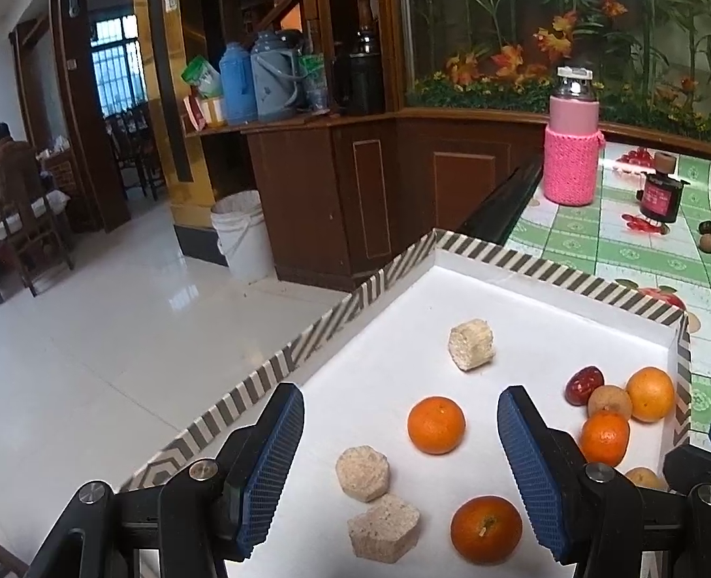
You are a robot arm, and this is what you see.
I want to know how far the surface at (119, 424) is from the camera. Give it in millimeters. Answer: ~1242 millimeters
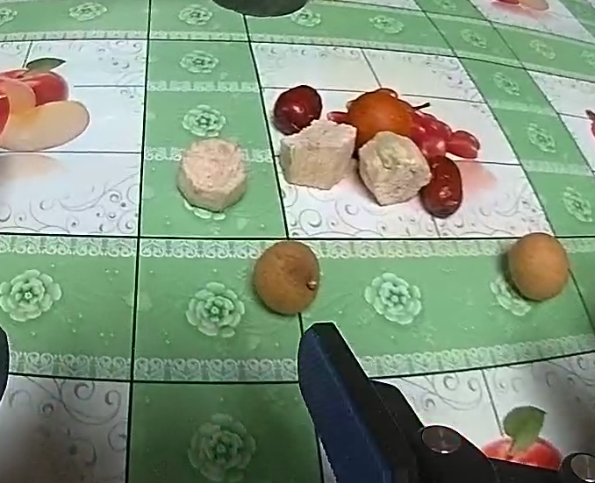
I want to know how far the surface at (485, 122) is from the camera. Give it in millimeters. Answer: ~293 millimeters
